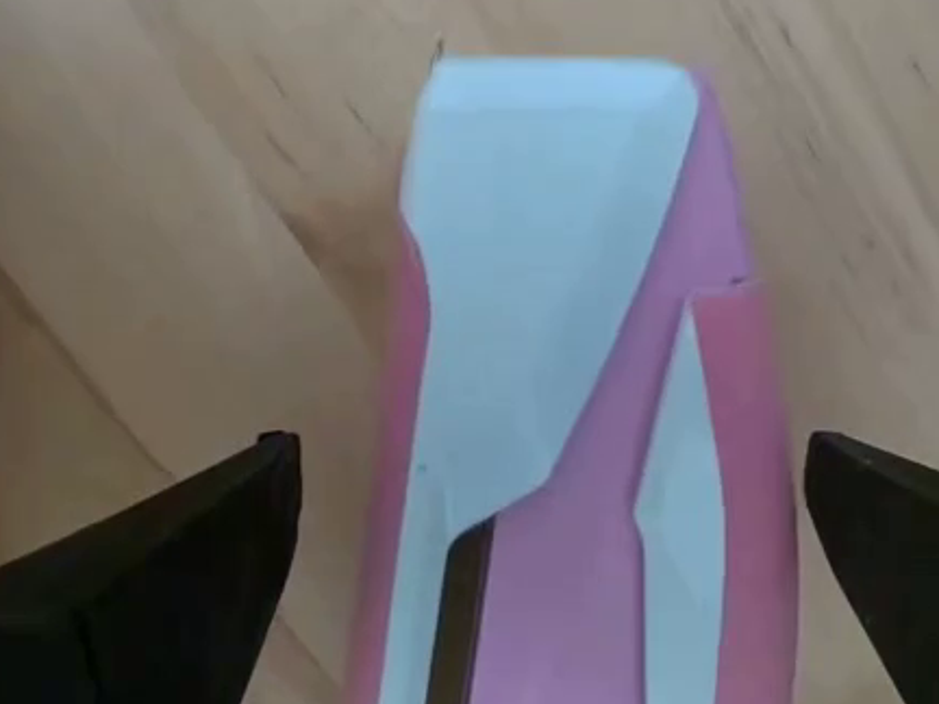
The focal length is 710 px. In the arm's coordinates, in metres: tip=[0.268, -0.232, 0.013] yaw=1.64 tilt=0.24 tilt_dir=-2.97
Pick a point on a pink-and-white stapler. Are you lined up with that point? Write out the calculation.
Pink-and-white stapler: at (557, 385)
Where the gripper would land: (564, 470)
Gap right in the picture ~ -0.002 m
Gap up in the picture ~ 0.017 m
Picture right, in the arm's axes = (cos(yaw), sin(yaw)) = (cos(1.64), sin(1.64)) = (-0.069, 0.998)
Picture up, in the arm's axes = (-sin(yaw), cos(yaw)) = (-0.998, -0.069)
Move = gap right * picture right + gap up * picture up = -0.002 * (-0.069, 0.998) + 0.017 * (-0.998, -0.069) = (-0.017, -0.003) m
Target = tip + move = (0.268, -0.232) + (-0.017, -0.003) = (0.251, -0.235) m
Distance to move = sqrt((-0.017)**2 + (-0.003)**2) = 0.017 m
Lined up (within 0.02 m)? 0.017 < 0.02, so yes
